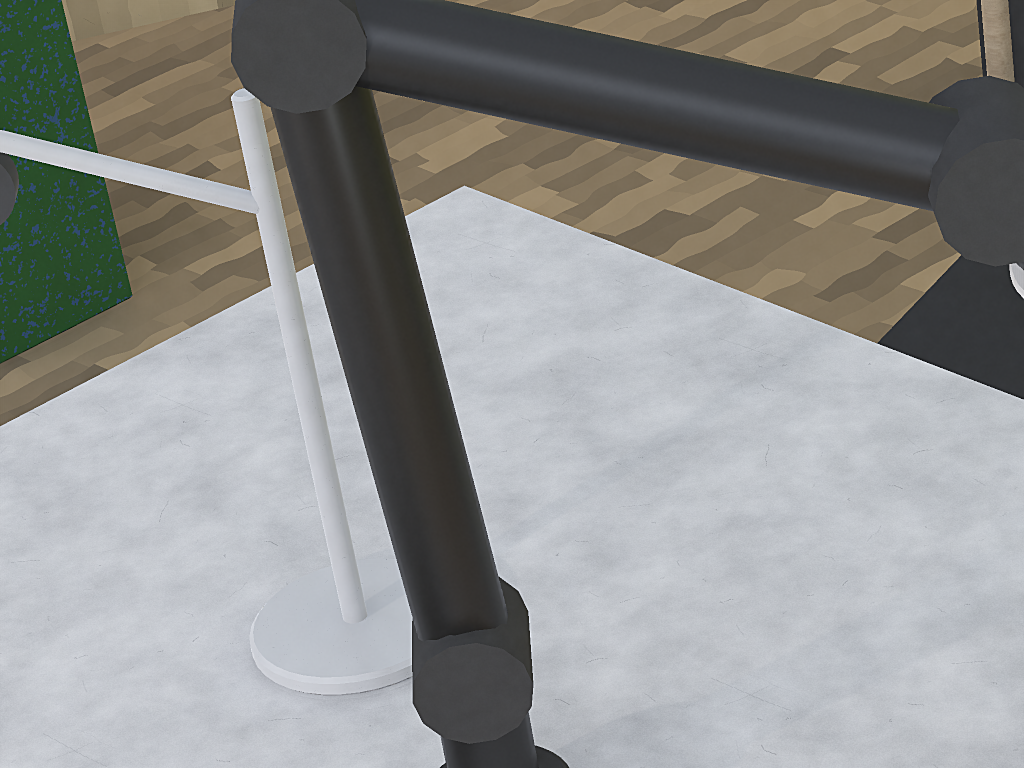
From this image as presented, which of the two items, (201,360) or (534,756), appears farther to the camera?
(201,360)

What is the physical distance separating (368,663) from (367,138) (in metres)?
0.488

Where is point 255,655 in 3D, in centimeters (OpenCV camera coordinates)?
(-16.4, 17.3, 199.7)

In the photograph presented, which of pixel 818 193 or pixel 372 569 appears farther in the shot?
pixel 818 193

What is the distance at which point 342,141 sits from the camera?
5.157ft

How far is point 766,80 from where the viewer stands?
151.5cm

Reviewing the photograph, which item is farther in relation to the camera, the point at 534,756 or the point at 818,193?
the point at 818,193

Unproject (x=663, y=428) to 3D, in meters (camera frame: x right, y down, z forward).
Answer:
(0.106, 0.031, 2.186)

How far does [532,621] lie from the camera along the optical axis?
2.003m

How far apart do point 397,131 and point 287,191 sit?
0.723 ft

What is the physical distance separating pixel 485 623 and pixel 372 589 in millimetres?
325

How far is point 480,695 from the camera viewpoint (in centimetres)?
172.6

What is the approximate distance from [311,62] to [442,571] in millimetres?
311

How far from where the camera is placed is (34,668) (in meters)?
2.043

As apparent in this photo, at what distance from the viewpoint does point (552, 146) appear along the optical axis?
4.546m

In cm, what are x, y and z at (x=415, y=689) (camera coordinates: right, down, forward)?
(-5.3, 16.8, 172.3)

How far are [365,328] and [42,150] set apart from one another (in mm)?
310

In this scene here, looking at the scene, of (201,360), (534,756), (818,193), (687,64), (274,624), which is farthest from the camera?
(818,193)

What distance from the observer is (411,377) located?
1641 mm

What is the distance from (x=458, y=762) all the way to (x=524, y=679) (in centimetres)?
7.9

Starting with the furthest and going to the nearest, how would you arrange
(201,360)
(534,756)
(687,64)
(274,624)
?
(201,360)
(274,624)
(534,756)
(687,64)

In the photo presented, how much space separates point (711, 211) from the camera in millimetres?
4290

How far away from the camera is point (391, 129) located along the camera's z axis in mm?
4682
